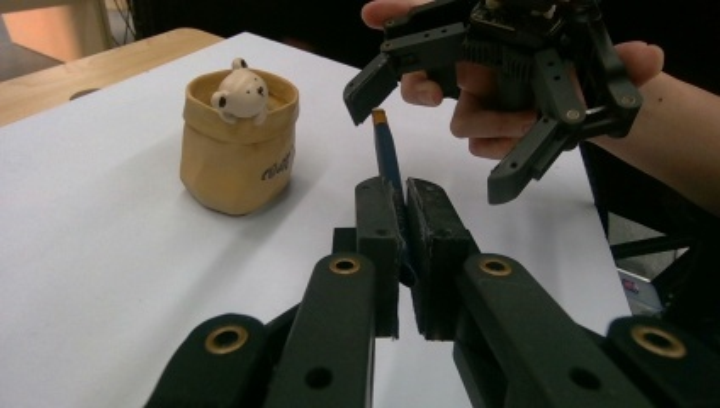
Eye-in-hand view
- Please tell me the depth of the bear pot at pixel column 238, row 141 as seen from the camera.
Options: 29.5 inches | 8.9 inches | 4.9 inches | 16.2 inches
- 8.9 inches
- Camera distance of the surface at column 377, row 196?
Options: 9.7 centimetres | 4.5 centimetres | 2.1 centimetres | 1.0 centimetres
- 9.7 centimetres
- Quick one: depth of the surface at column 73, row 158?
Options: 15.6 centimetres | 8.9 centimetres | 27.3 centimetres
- 27.3 centimetres
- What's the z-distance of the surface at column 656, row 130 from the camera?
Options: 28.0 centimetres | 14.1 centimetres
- 28.0 centimetres
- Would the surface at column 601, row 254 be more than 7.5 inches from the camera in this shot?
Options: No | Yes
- Yes
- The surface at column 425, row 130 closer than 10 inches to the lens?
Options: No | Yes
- No
